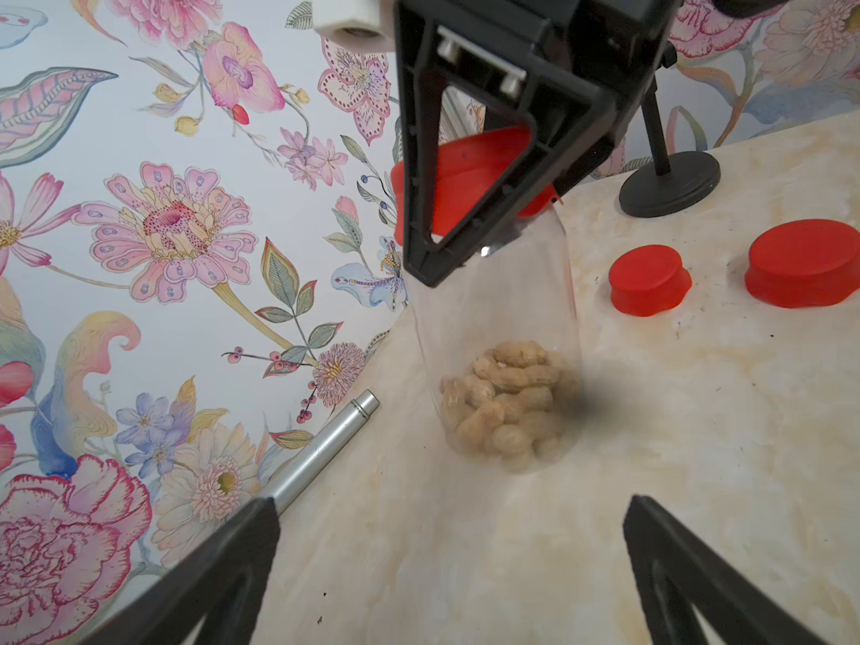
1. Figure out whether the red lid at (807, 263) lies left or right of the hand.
Right.
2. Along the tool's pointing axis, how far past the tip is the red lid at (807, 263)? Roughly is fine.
Roughly 0.20 m.
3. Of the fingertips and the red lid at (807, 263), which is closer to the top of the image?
The red lid at (807, 263).
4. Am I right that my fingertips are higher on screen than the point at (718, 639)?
Yes.
